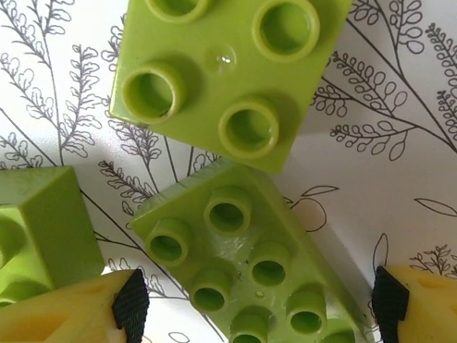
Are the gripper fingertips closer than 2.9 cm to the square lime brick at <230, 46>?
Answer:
No
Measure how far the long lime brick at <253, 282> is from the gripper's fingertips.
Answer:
0.015 m
